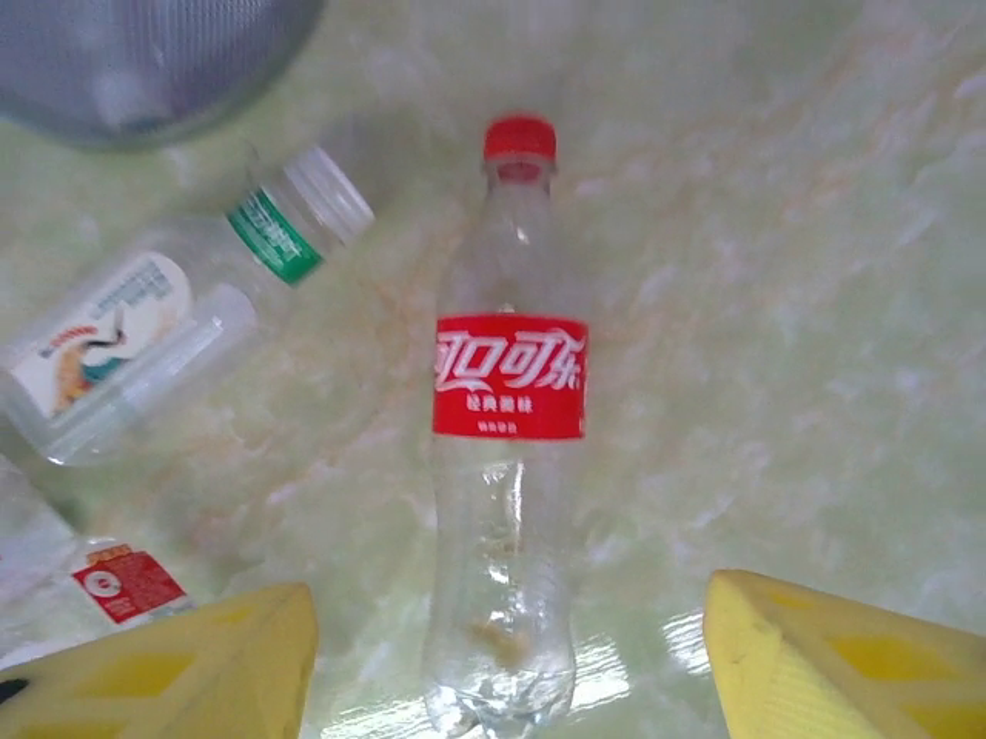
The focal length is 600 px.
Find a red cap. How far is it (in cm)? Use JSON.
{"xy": [521, 134], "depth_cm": 25.4}
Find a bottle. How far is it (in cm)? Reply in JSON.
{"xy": [512, 337], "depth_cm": 22.0}
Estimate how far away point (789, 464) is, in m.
0.269
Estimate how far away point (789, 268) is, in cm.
27.3
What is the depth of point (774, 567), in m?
0.268
